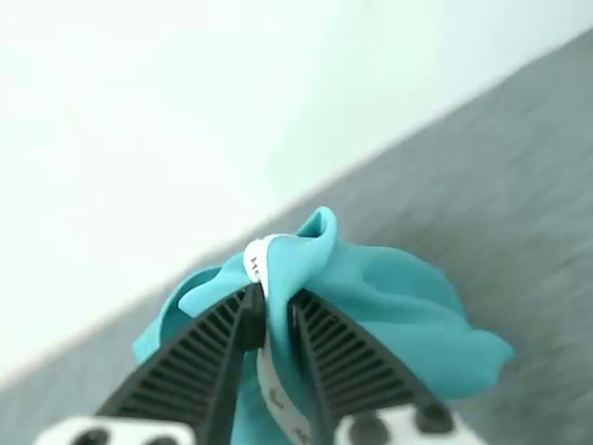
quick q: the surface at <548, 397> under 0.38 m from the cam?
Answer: yep
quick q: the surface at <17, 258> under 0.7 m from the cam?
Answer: yep
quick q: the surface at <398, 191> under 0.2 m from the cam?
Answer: nope
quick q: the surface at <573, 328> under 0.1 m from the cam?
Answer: nope
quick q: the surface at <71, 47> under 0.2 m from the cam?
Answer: nope
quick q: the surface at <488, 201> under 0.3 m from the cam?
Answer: nope
